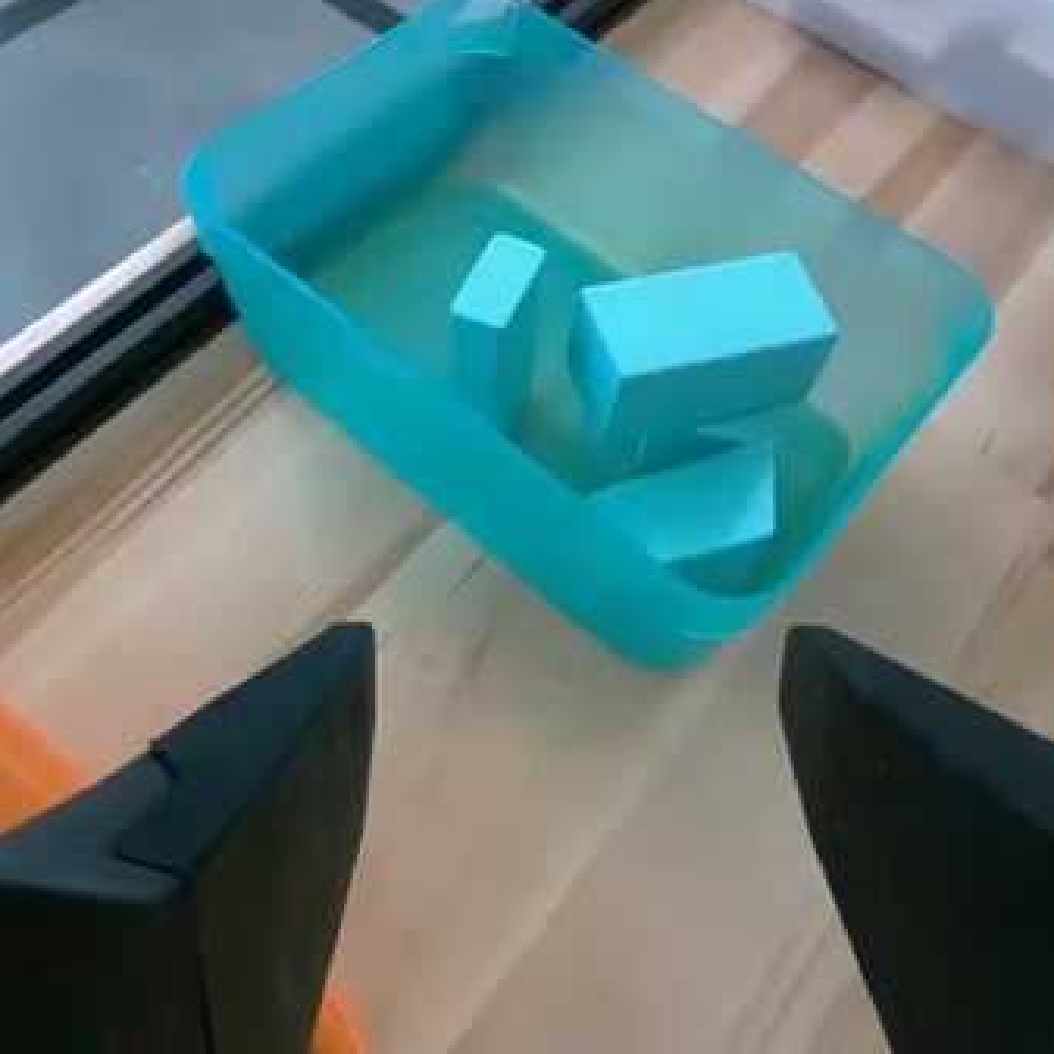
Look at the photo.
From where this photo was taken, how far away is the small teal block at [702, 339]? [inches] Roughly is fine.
about 10 in

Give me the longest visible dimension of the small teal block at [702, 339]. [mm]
about 66 mm

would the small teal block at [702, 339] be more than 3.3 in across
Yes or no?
no

